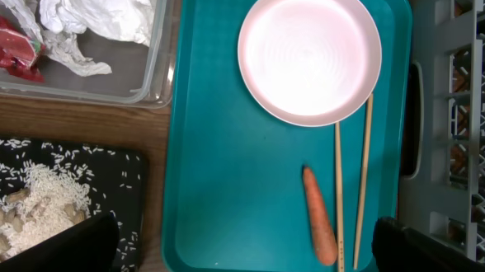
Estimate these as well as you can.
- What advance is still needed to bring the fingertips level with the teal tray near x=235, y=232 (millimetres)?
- 186 mm.
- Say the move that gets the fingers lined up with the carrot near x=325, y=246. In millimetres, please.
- 99 mm to the right and 204 mm down.
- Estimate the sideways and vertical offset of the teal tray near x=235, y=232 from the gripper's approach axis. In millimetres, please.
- 15 mm to the left and 201 mm down.
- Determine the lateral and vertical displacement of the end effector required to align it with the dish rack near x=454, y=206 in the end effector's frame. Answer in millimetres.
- 226 mm to the right and 128 mm down.
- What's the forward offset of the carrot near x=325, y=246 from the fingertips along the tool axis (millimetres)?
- 167 mm.
